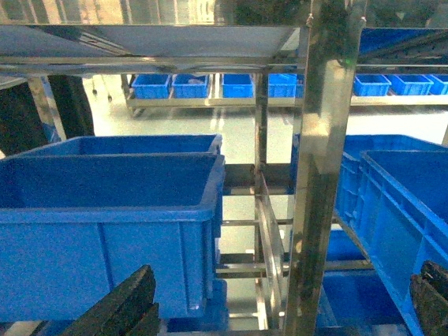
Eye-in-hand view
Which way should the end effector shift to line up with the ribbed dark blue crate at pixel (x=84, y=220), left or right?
left

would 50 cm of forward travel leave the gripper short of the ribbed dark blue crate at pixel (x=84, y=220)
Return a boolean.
False

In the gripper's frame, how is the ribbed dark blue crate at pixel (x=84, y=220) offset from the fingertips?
20.9 cm to the left, then 13.8 cm down, then 22.8 cm forward

